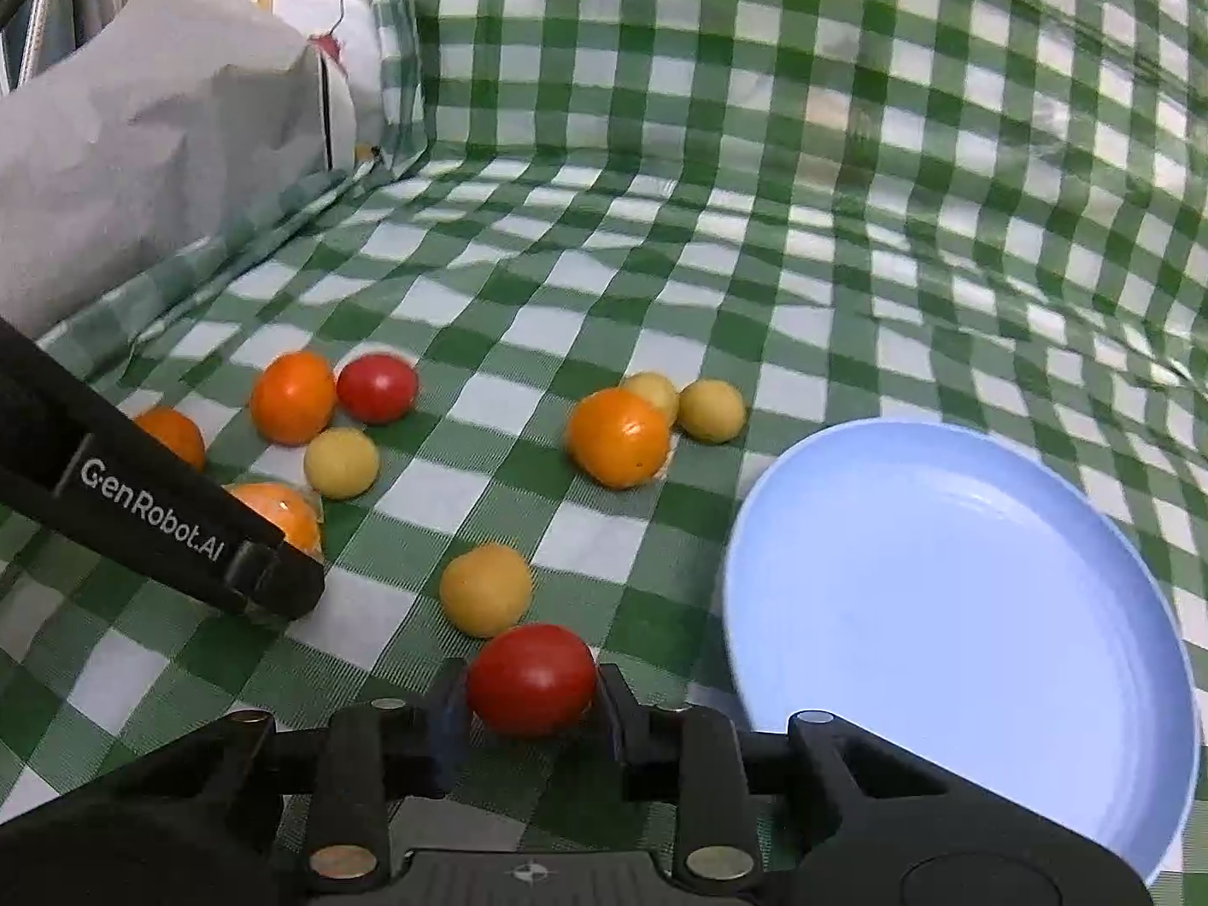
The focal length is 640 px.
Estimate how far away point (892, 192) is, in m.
0.386
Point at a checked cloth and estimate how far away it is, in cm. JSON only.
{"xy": [844, 188], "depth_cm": 40.0}
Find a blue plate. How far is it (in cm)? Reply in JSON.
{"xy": [924, 585], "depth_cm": 19.7}
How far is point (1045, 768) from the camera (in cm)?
14.6
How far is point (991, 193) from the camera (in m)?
0.347
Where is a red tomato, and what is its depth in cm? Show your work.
Pixel: (530, 685)
Edge pixels: (532, 624), (532, 736)
Apparent size = 736 - 624 = 112 px
Actual size ~ 2.4 cm
Depth = focal length * actual size / apparent size = 640 * 2.4 / 112 = 13.7 cm
